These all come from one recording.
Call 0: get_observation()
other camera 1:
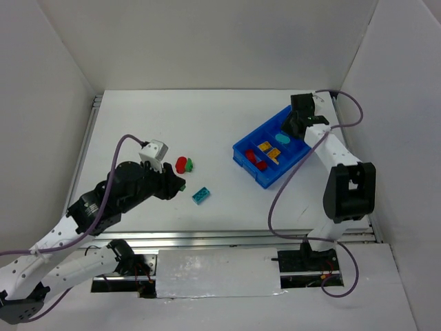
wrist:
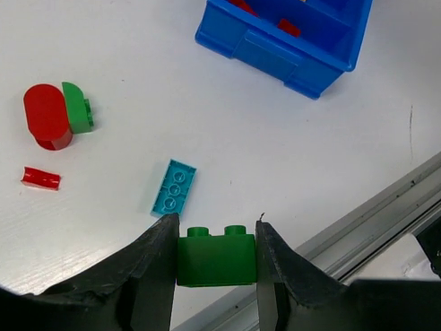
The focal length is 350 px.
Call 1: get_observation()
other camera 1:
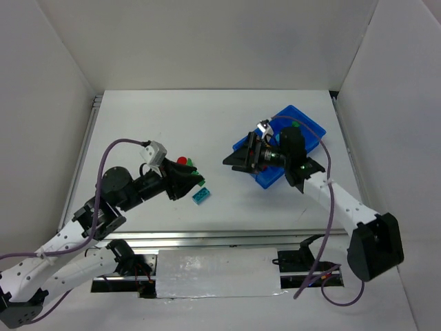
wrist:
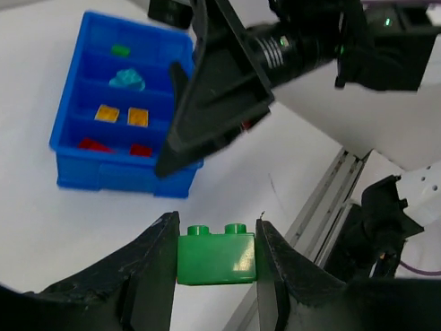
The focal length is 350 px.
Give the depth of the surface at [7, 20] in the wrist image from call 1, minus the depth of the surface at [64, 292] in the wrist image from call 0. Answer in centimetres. 63.5
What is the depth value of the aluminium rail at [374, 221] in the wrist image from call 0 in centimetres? 47.3
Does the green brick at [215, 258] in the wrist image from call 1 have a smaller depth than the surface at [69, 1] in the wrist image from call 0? Yes.
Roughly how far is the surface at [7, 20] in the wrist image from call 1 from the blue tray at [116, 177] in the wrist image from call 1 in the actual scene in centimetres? 45.2
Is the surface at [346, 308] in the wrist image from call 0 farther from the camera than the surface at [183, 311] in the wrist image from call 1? No.
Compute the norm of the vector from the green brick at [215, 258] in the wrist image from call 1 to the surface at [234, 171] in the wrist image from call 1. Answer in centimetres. 48.2
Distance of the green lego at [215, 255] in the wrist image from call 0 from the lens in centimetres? 13.8
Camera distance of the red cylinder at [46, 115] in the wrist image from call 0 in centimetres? 36.5
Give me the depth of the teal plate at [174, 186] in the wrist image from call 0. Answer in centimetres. 39.3
